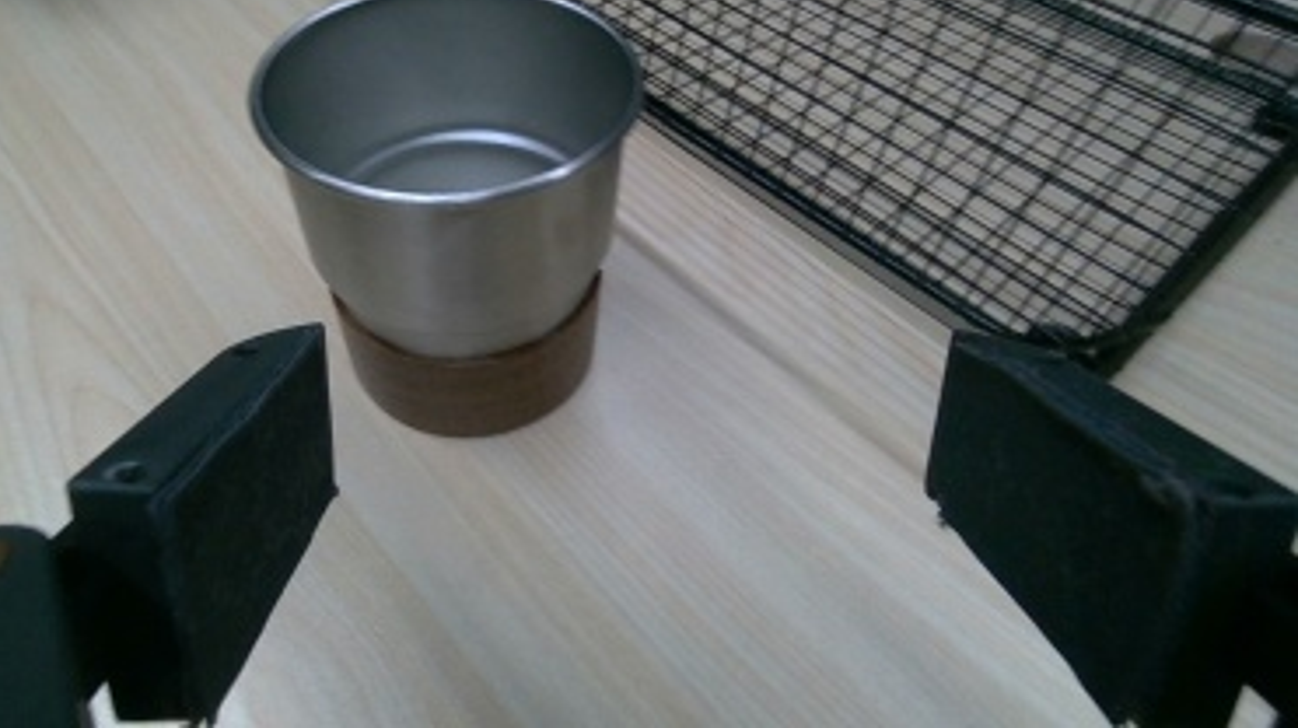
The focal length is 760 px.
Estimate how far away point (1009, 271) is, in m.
0.232
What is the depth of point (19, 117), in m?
0.275
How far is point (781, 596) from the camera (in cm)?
17.0
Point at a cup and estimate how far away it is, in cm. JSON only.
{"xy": [446, 99], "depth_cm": 19.8}
